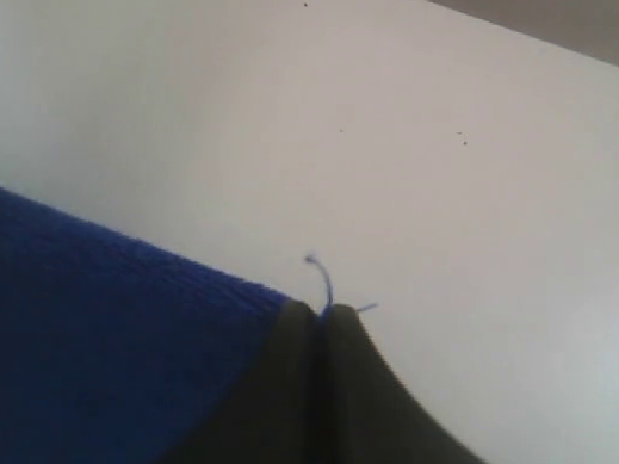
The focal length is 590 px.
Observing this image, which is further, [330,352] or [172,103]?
[172,103]

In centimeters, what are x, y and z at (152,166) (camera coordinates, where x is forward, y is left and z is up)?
(27.1, 7.3, 3.0)

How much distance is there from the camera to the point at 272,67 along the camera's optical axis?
30.7 cm

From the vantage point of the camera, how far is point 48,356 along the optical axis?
190 millimetres

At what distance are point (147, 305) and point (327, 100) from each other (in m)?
0.15

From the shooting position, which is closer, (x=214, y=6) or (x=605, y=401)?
(x=605, y=401)

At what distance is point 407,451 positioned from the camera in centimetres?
7.1

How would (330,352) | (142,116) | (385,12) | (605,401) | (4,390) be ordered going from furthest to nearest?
(385,12)
(142,116)
(605,401)
(4,390)
(330,352)

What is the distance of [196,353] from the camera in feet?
0.63

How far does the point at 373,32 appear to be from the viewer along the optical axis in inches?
12.81

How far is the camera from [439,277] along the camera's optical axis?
0.845 ft

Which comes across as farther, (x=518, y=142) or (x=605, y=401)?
(x=518, y=142)

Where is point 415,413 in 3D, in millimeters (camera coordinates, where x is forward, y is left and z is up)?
(80, -14, -24)

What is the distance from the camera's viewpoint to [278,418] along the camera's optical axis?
7.8cm

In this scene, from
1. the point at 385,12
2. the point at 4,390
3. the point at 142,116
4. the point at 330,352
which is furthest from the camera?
the point at 385,12

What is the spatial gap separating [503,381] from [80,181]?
0.20 metres

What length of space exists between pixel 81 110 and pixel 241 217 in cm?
9.7

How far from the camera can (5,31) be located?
302 mm

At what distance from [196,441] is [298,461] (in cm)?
1.3

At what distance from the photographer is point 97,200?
0.854ft

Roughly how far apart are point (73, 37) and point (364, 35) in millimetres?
155

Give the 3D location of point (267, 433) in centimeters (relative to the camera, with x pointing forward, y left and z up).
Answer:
(7.4, 0.5, -2.5)

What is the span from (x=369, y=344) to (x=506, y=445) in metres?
0.15
